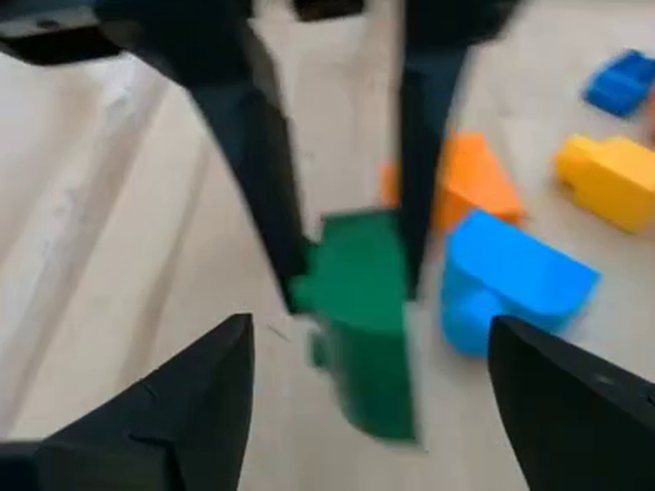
Q1. The orange block at pixel (476, 184): left or right of the hand?
A1. right

Q2. Along the approach direction, how far must the gripper still advance to reach the yellow block at pixel (618, 174) in millimeters? Roughly is fine.
A2. ~174 mm

Q3. Determine if the end effector, advanced 200 mm along its pointing direction, would still be short of the blue block at pixel (510, 275).
A3. no

Q4. How far off is the green block at pixel (351, 289) from the hand's fingertips in millimeters? Roughly is fine.
A4. ~11 mm

